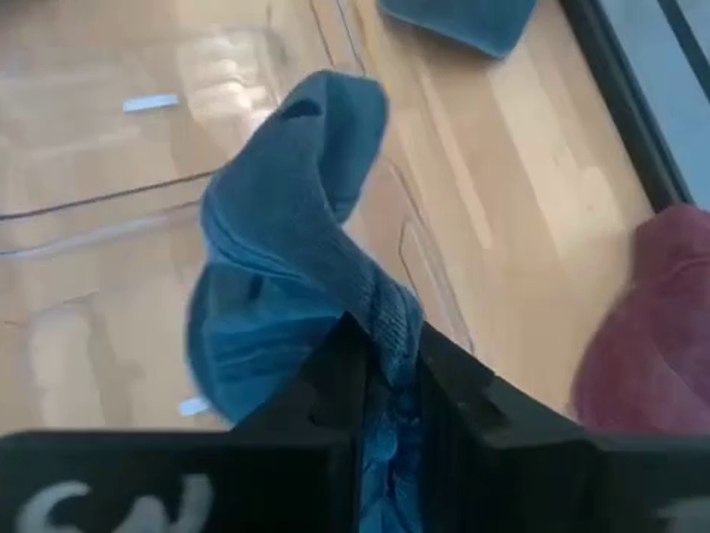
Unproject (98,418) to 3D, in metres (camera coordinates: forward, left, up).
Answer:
(0.301, 0.165, -0.097)

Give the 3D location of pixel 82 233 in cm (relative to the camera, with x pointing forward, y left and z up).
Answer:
(32.4, 18.9, 2.3)

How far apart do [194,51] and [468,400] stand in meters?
0.384

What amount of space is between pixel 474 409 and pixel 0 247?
1.165 feet

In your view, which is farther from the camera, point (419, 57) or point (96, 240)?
point (419, 57)

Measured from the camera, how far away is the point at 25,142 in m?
0.331

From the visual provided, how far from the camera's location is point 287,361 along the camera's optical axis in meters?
0.129

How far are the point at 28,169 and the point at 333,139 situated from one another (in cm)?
27.5

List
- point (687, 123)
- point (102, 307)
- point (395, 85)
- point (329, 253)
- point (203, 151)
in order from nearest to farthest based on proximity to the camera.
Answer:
point (329, 253)
point (102, 307)
point (203, 151)
point (395, 85)
point (687, 123)

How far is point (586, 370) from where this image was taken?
0.370 metres

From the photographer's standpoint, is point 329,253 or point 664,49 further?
point 664,49

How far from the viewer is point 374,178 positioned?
1.235 feet

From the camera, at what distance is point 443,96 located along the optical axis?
1.326ft

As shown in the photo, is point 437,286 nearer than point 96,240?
No

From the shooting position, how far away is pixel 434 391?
76 mm

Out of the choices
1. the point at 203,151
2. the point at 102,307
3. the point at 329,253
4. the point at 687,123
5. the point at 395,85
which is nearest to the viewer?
the point at 329,253

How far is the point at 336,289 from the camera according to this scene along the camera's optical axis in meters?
0.108

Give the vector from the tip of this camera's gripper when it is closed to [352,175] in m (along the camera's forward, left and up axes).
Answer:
(0.056, 0.007, 0.050)

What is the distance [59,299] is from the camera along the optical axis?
12.28 inches

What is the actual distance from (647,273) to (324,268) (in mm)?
349

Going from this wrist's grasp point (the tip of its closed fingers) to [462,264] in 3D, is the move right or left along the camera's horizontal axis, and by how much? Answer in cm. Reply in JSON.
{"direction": "right", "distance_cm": 7.6}

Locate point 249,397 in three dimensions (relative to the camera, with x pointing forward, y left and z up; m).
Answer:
(0.132, 0.029, -0.036)

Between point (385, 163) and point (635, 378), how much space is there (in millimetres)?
237

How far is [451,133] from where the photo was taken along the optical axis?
39.8 cm

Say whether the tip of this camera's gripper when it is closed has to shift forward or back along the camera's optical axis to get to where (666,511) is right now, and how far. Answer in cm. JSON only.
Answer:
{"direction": "back", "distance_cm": 7.2}

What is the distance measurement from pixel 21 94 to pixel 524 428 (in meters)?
0.409

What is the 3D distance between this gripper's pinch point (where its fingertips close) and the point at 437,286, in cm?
26.2
